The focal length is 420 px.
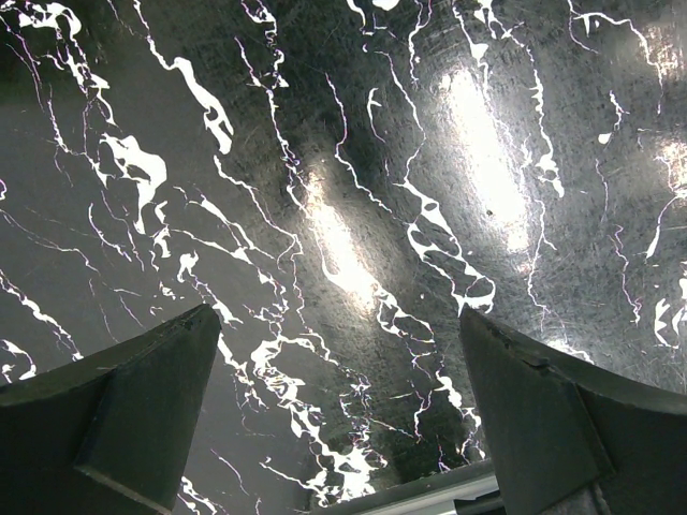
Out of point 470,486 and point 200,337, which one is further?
point 470,486

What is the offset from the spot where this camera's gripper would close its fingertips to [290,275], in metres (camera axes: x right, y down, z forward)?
(-0.032, -0.011, 0.110)

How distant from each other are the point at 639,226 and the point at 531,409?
0.199 meters

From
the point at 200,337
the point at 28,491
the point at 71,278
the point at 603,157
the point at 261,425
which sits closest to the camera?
the point at 28,491

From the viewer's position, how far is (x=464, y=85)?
0.214 metres

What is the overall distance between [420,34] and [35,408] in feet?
0.703

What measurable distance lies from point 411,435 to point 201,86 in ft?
0.873

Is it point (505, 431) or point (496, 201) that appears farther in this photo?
point (496, 201)

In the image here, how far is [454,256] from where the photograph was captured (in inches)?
9.85

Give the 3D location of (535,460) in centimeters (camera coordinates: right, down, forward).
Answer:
(4.2, 4.5, 9.3)

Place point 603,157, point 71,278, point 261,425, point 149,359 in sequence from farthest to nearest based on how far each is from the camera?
point 261,425
point 71,278
point 603,157
point 149,359

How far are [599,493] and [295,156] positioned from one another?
0.201m

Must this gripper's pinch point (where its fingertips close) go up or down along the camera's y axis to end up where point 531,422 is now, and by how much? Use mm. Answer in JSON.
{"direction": "down", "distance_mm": 17}

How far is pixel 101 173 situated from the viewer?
23.9cm

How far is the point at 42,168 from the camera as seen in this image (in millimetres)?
239

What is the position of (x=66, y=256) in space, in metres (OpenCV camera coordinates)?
(-0.175, -0.003, 0.260)

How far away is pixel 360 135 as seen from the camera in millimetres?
226

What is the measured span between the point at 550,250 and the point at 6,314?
1.156 feet

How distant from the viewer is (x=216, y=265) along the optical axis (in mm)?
258

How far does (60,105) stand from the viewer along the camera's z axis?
0.740ft

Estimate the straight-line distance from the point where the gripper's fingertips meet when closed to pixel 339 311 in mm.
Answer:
119

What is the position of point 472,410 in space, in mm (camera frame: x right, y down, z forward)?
(90, 105, 294)

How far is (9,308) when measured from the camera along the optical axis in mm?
276

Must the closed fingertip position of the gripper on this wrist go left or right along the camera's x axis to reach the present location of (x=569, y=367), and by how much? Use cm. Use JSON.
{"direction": "right", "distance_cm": 5.2}

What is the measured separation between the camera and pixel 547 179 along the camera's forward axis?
0.230 meters

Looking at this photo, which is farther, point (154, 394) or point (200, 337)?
point (200, 337)

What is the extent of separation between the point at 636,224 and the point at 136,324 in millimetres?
315
